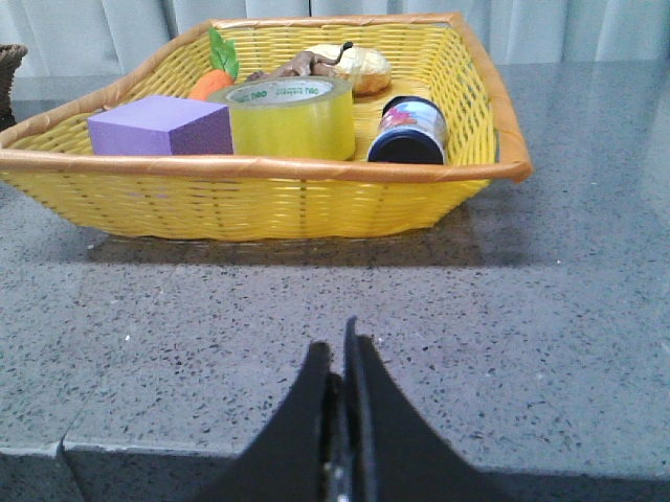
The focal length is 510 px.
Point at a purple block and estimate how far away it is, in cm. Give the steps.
Location: (156, 127)
Endpoints: (88, 125), (229, 125)
Span in the image = 229 - 88 = 141 px
Actual span ≈ 8.2 cm
Distance from the camera = focal length × actual span / span in the image = 510 × 8.2 / 141 = 29.7 cm
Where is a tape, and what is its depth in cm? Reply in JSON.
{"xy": [292, 115], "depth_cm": 35.2}
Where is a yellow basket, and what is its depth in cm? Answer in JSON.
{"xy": [314, 209], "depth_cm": 27.5}
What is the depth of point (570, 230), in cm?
30.7
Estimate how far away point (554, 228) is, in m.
0.31
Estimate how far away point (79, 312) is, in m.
0.26
